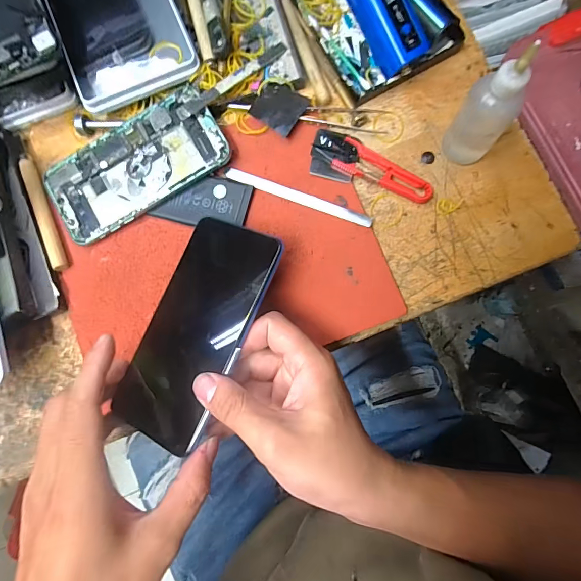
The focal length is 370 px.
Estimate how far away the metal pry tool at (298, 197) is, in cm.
30.7
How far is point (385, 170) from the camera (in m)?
0.30
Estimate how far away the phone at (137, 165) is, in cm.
30.8
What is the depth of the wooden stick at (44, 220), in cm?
30.8
